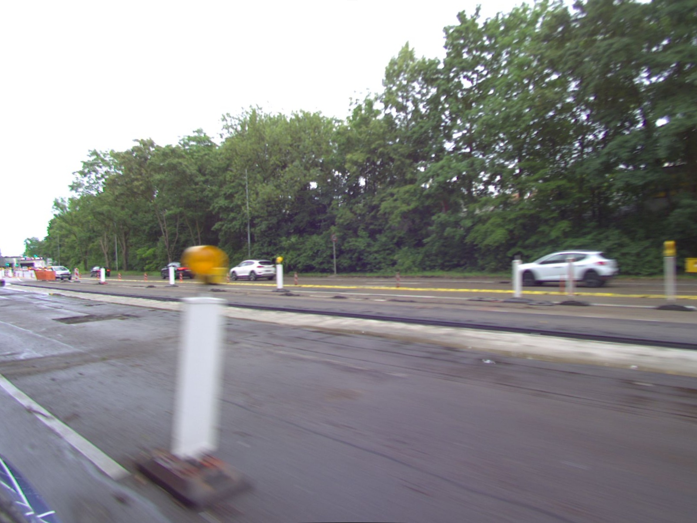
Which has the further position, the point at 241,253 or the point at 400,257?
the point at 241,253

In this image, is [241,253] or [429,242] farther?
[241,253]

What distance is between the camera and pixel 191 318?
12.4m

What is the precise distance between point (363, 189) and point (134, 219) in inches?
1500

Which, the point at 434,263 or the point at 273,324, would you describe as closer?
the point at 273,324

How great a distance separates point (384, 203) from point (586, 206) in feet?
42.2

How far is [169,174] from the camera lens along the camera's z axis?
45.1 metres

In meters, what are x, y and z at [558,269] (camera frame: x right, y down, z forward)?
(9.07, 0.37, 18.66)

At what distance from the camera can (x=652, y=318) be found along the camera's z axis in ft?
28.0

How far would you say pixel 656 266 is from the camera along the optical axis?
19864 millimetres

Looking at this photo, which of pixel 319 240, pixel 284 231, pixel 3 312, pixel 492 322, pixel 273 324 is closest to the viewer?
pixel 492 322

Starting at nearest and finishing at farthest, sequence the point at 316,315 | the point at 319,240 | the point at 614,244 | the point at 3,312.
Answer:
1. the point at 316,315
2. the point at 3,312
3. the point at 614,244
4. the point at 319,240

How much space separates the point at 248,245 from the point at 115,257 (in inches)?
1417

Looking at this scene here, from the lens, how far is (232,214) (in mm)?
41882

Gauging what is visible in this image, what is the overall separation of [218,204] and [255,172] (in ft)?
23.1

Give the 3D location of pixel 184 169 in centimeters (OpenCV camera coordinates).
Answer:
(-1616, -879, 4295)

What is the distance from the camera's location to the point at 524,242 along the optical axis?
80.2ft

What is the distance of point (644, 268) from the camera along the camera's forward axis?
65.3 ft

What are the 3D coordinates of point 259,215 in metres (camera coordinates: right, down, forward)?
(-7.87, -4.00, 38.53)

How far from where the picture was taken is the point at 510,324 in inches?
350

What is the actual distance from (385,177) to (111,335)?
30.0m

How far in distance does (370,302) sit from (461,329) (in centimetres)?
517

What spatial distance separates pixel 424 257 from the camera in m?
29.4
